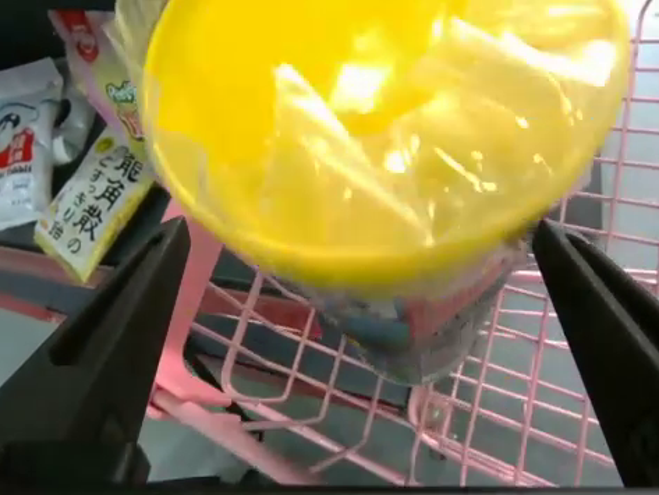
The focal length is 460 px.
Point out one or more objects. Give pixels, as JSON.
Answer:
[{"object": "yellow lid", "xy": [383, 123]}]

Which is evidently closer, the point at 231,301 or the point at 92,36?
the point at 92,36

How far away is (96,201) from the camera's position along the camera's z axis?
0.499 meters

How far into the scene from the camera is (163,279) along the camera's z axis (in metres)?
0.106

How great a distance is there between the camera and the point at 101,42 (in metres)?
0.331

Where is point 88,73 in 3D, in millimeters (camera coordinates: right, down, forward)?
(-188, -136, 357)

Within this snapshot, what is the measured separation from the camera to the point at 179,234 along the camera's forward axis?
116mm

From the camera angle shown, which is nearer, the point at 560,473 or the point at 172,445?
the point at 560,473

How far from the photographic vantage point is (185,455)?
3.075ft

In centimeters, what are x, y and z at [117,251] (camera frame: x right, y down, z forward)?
(-22.3, 0.5, 48.2)

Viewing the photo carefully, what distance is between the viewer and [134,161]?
503 millimetres

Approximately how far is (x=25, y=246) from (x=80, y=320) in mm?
567

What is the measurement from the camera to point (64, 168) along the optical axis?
56.8 cm

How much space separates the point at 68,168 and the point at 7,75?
0.160 metres

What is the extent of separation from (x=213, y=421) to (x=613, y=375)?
0.137 m

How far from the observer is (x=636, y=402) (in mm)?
84

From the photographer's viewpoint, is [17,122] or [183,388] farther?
[17,122]

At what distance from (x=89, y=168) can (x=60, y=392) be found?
520 mm
